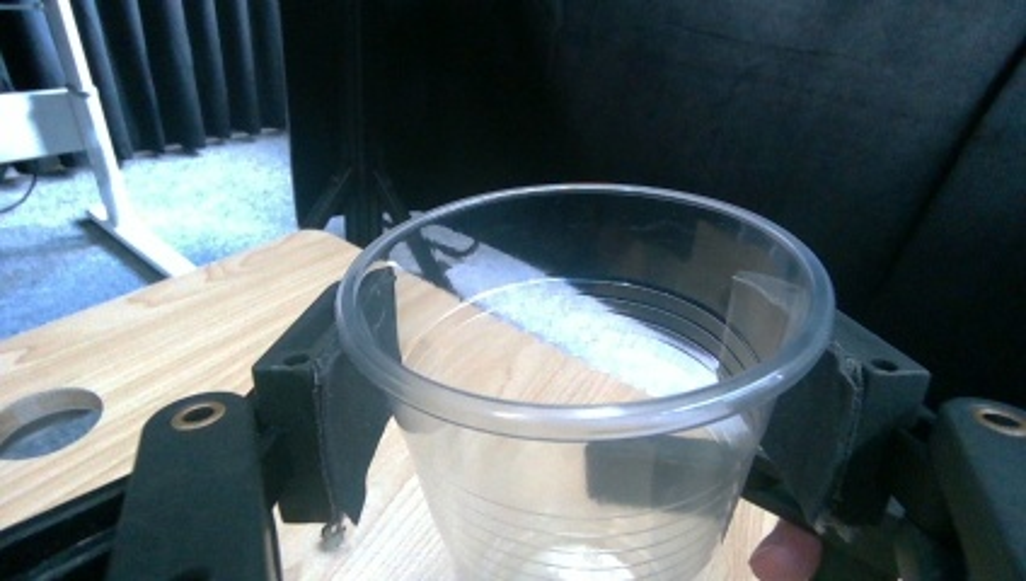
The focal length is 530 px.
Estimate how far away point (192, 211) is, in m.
1.631
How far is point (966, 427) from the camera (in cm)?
6.2
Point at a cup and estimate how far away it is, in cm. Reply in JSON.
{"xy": [611, 313], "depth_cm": 14.0}
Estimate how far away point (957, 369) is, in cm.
85.3
